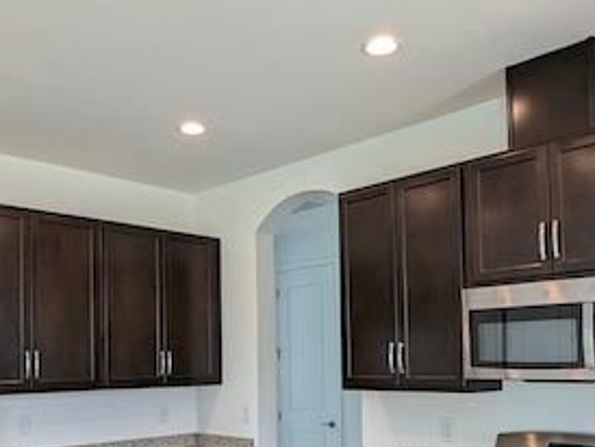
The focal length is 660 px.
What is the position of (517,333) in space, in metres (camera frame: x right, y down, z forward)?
(0.89, 0.45, 2.68)

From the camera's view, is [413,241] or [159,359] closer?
[413,241]

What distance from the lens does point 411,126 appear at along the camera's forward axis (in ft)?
11.9

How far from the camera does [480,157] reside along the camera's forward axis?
3.12 metres

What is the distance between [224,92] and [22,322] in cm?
160

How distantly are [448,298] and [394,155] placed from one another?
103 cm

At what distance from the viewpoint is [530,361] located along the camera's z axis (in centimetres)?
261

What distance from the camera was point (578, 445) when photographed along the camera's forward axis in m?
2.71

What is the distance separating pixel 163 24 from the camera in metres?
2.51

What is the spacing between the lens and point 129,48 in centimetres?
267

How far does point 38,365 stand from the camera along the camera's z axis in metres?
3.43

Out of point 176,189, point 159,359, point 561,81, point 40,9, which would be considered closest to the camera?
point 40,9

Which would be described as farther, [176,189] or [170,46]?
[176,189]

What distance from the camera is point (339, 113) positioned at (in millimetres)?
3426

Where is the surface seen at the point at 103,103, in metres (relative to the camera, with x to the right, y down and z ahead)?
(-0.90, -0.53, 3.17)

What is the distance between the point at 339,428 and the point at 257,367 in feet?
5.89

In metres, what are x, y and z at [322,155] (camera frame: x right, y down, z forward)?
(0.14, -0.38, 4.08)

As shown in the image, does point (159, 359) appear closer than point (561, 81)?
No

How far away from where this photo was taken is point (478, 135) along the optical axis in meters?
3.34

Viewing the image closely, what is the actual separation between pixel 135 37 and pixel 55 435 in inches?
95.0

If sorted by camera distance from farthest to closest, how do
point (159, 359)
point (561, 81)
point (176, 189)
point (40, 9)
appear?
point (176, 189) > point (159, 359) > point (561, 81) > point (40, 9)

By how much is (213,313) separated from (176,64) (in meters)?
1.99

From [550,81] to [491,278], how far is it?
0.81 metres
